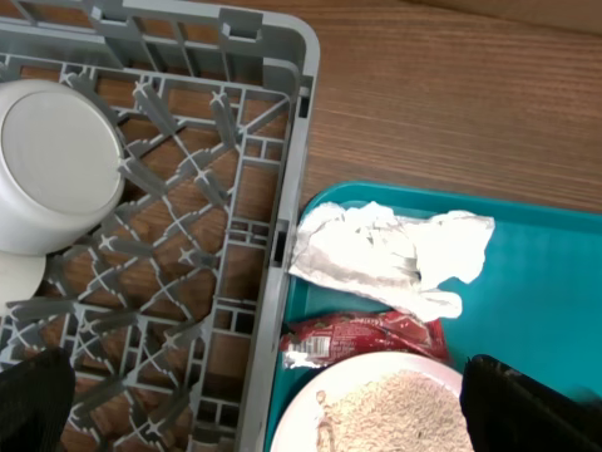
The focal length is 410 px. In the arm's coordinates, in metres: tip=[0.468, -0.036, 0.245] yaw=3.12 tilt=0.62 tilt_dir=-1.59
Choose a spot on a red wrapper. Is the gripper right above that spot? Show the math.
Red wrapper: at (325, 339)
Spot straight below the gripper: (268, 324)
Error right in the picture ≈ 0.044 m
Error up in the picture ≈ -0.017 m
Picture right, in the arm's axes = (cos(yaw), sin(yaw)) = (cos(3.12), sin(3.12)) = (-1.000, 0.022)
Picture up, in the arm's axes = (-sin(yaw), cos(yaw)) = (-0.022, -1.000)
Move = error right × picture right + error up × picture up = 0.044 × (-1.000, 0.022) + (-0.017) × (-0.022, -1.000) = (-0.044, 0.018) m
New position = tip + move = (0.468, -0.036) + (-0.044, 0.018) = (0.424, -0.018) m
Distance to move = √((-0.044)² + 0.018²) = 0.048 m
Lined up (within 0.02 m)? 0.048 ≥ 0.02, so no
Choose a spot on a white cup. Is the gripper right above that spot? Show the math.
White cup: at (21, 139)
Spot straight below the gripper: (268, 324)
Error right in the picture ≈ -0.145 m
Error up in the picture ≈ 0.105 m
Picture right, in the arm's axes = (cos(yaw), sin(yaw)) = (cos(3.12), sin(3.12)) = (-1.000, 0.022)
Picture up, in the arm's axes = (-sin(yaw), cos(yaw)) = (-0.022, -1.000)
Move = error right × picture right + error up × picture up = -0.145 × (-1.000, 0.022) + 0.105 × (-0.022, -1.000) = (0.143, -0.108) m
New position = tip + move = (0.468, -0.036) + (0.143, -0.108) = (0.611, -0.144) m
Distance to move = √(0.143² + (-0.108)²) = 0.179 m
Lined up (within 0.02 m)? 0.179 ≥ 0.02, so no
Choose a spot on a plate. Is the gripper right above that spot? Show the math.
Plate: at (359, 371)
Spot straight below the gripper: (268, 324)
Error right in the picture ≈ 0.070 m
Error up in the picture ≈ -0.041 m
Picture right, in the arm's axes = (cos(yaw), sin(yaw)) = (cos(3.12), sin(3.12)) = (-1.000, 0.022)
Picture up, in the arm's axes = (-sin(yaw), cos(yaw)) = (-0.022, -1.000)
Move = error right × picture right + error up × picture up = 0.070 × (-1.000, 0.022) + (-0.041) × (-0.022, -1.000) = (-0.069, 0.043) m
New position = tip + move = (0.468, -0.036) + (-0.069, 0.043) = (0.399, 0.007) m
Distance to move = √((-0.069)² + 0.043²) = 0.081 m
Lined up (within 0.02 m)? 0.081 ≥ 0.02, so no
